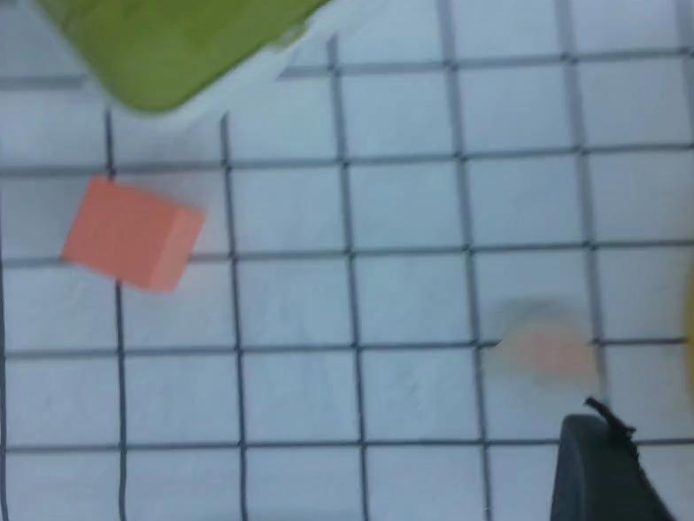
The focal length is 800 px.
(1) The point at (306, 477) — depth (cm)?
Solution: 32.5
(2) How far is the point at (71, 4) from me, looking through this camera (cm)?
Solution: 26.6
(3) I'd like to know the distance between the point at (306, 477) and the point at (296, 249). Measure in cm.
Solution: 9.4
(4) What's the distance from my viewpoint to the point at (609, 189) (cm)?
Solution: 33.2
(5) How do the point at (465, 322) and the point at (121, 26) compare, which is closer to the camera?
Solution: point at (121, 26)
